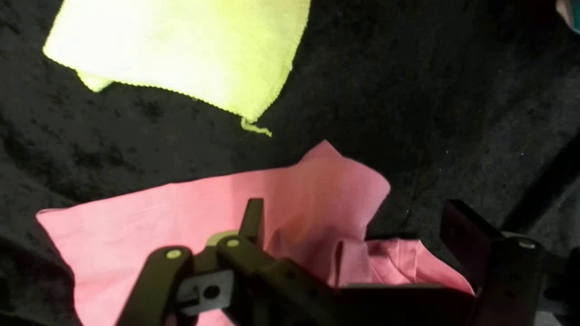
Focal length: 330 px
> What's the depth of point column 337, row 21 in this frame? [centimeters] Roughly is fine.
20
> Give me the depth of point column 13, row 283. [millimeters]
219
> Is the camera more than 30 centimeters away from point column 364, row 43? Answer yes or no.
No.
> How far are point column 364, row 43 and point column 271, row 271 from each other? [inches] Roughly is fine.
6
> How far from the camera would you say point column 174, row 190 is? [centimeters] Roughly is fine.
22
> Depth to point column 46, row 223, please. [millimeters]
217
